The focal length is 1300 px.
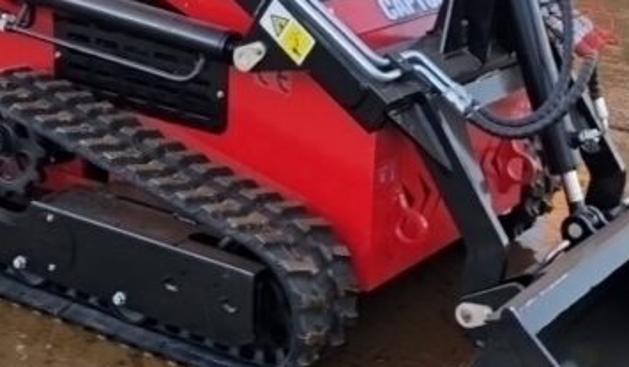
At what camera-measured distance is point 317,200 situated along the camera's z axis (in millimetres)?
2833

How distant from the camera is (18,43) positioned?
329 centimetres

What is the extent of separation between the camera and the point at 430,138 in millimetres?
2634

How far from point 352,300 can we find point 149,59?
0.76 metres

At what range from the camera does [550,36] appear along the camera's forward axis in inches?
116

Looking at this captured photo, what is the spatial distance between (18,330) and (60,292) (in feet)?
0.45

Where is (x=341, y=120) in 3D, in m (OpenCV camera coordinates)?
(0.06, -0.13, 2.74)

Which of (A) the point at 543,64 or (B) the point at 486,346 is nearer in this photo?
(B) the point at 486,346

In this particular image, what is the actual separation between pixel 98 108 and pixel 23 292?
0.47 meters

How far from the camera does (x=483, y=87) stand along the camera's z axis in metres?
2.82

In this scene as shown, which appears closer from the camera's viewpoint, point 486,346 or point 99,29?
point 486,346

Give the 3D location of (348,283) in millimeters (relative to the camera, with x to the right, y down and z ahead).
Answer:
(72, 208, 2715)

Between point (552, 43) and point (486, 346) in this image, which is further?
point (552, 43)

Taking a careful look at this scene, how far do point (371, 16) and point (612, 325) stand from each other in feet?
2.85

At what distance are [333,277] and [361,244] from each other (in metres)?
0.13

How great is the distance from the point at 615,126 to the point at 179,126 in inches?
80.0

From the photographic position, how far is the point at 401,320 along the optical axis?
10.3ft

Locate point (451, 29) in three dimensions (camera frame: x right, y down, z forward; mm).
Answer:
(299, -338, 2808)

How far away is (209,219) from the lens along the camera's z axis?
8.95 ft

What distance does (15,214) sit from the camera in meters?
3.11

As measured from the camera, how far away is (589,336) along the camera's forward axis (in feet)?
9.04
